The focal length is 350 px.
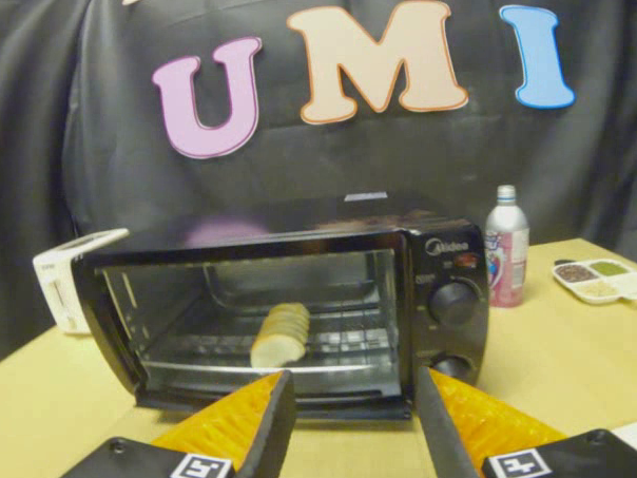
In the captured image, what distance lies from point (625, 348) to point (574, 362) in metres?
0.08

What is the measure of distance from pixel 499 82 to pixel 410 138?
0.25 metres

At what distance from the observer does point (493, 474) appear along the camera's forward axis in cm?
5.5

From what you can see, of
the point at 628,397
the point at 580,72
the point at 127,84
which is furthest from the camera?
the point at 127,84

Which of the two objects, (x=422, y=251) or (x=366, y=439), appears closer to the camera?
(x=422, y=251)

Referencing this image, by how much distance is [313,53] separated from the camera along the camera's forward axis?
2.051 ft

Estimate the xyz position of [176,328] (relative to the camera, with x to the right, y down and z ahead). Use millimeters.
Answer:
(-167, 118, 366)

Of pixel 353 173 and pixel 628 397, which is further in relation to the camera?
pixel 353 173

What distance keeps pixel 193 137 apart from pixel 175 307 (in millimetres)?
508

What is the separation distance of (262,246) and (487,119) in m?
0.62

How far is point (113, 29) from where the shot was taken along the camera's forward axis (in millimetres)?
669

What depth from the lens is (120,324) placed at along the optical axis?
279 millimetres

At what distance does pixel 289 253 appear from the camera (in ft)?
0.75

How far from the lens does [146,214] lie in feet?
2.60

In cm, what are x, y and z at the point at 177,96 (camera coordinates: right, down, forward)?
(-33.9, -37.5, 69.7)

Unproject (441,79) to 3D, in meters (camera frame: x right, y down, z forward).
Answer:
(0.242, -0.377, 0.605)

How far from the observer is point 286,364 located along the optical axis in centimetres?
28.0

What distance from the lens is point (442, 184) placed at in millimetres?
674

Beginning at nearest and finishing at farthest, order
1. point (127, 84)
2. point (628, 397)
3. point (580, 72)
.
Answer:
point (628, 397) < point (580, 72) < point (127, 84)

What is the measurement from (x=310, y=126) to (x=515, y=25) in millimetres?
539

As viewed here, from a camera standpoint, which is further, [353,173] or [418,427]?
[353,173]

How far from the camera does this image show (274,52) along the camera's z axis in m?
0.64

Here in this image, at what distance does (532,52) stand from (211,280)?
814 millimetres
